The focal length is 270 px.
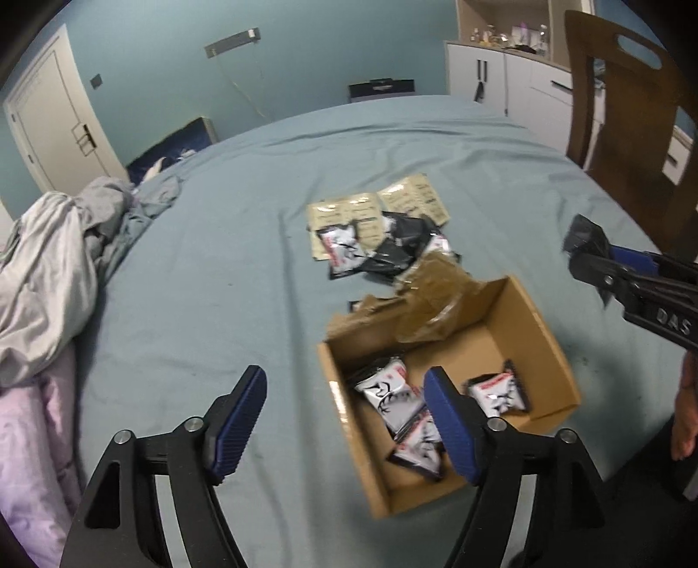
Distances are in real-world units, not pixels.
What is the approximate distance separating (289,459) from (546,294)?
0.333 m

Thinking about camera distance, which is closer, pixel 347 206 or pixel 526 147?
pixel 347 206

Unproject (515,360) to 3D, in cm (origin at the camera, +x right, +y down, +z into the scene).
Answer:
(15.9, 5.7, 21.3)

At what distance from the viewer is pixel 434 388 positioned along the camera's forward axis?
10.1 cm

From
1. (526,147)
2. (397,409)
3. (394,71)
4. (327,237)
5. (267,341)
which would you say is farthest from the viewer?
(394,71)

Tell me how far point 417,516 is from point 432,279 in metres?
0.196

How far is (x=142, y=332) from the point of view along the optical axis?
1.040 ft

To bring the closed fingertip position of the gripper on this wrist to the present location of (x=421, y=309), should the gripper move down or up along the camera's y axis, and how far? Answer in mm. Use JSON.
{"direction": "up", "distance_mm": 27}

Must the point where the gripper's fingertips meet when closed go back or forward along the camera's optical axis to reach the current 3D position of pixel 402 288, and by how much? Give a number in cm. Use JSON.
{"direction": "forward", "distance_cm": 5.8}

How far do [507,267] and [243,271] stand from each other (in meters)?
0.344

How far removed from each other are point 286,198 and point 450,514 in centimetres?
48.7

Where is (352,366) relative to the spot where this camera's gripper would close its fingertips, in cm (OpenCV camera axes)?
(0.6, 2.3, 9.8)

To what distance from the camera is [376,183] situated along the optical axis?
42.1 centimetres

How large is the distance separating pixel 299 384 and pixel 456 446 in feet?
0.638

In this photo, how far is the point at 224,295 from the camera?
330 millimetres

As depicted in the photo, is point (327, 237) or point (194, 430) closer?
point (194, 430)

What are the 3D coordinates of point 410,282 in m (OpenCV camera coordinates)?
(0.045, -0.011, 0.188)

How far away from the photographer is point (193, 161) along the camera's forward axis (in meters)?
0.696

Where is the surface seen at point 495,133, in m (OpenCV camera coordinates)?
(0.374, -0.415, 0.508)

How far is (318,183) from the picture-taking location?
0.447 metres

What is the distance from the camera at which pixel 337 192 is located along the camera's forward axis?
0.420 meters

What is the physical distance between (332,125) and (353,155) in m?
0.220

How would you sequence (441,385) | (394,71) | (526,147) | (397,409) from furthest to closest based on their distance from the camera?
(394,71), (526,147), (397,409), (441,385)

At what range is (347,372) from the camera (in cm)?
23.4

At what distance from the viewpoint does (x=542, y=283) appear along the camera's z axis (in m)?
0.270

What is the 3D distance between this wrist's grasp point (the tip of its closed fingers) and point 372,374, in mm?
93

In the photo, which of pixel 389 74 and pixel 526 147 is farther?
pixel 389 74
